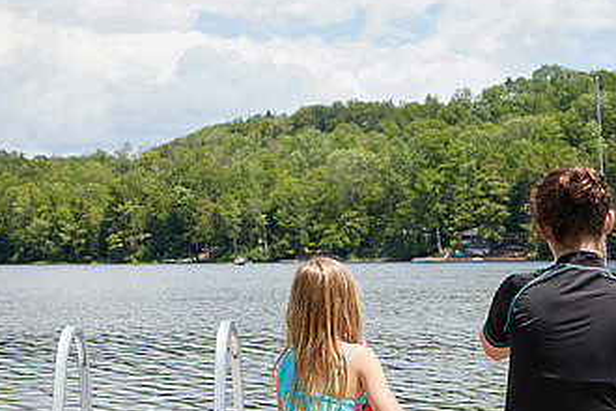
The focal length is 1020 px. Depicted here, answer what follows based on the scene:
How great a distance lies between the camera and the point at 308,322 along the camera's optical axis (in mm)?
4574

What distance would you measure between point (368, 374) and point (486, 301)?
3351 cm

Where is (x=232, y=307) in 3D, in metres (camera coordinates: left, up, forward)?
(2.77, -3.77, 37.81)

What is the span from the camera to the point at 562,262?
4140 mm

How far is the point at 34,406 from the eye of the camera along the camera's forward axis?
14.7 m

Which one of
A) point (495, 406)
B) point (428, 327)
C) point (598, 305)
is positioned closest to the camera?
point (598, 305)

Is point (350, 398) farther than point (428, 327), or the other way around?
point (428, 327)

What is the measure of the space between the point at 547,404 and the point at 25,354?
19.4m

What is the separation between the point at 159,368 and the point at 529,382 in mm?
15470

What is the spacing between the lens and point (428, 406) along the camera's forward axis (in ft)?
45.6

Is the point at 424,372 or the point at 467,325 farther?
the point at 467,325

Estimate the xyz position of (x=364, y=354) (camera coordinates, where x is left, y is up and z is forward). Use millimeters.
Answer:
(-258, -673, 4576)

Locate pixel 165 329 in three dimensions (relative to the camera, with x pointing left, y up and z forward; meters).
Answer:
(3.85, -3.37, 27.89)

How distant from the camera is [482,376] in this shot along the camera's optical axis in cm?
1685

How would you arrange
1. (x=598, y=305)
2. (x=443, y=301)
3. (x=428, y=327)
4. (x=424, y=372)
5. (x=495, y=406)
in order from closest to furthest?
1. (x=598, y=305)
2. (x=495, y=406)
3. (x=424, y=372)
4. (x=428, y=327)
5. (x=443, y=301)

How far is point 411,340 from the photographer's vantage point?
76.1 ft

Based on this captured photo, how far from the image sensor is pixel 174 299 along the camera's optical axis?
1743 inches

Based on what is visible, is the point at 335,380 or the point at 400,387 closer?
the point at 335,380

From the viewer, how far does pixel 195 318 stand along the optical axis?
3225 centimetres

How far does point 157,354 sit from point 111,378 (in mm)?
3846

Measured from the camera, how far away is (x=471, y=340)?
23.0 m

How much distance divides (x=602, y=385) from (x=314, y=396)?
1319 mm

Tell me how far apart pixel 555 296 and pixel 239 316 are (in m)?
28.9
